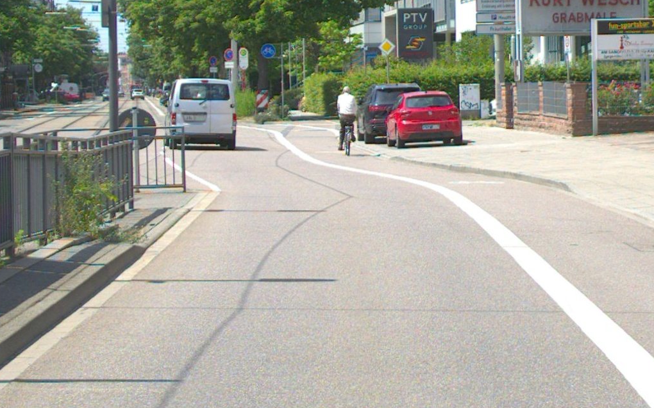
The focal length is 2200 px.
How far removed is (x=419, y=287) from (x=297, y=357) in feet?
14.8

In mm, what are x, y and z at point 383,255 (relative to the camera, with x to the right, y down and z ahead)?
(490, 442, 19162)

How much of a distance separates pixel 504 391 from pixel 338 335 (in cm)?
242

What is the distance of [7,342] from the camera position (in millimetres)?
11998

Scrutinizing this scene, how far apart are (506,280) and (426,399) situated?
20.6ft

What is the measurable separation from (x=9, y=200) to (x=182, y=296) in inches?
58.7

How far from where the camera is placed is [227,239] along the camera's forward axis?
69.4 ft

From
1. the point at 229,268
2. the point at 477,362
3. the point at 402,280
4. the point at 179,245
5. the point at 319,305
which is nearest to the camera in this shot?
the point at 477,362

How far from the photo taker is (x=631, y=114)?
5453 centimetres

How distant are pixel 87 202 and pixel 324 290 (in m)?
3.91

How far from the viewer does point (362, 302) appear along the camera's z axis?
49.7 ft

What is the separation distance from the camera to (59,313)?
13473 millimetres

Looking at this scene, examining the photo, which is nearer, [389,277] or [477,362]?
[477,362]

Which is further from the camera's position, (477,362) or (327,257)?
(327,257)

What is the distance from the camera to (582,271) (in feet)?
58.1

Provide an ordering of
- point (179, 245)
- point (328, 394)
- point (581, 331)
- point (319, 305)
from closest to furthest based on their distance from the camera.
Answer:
1. point (328, 394)
2. point (581, 331)
3. point (319, 305)
4. point (179, 245)

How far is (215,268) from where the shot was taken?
18.0 metres

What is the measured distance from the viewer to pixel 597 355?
1221cm

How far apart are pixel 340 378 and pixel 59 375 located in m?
1.46

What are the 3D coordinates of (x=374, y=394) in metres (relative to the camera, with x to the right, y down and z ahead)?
(0.23, 0.92, 10.68)

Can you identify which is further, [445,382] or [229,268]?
[229,268]

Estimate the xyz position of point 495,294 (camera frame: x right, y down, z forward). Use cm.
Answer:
(121, 64, 1573)

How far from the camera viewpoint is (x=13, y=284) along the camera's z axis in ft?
48.2
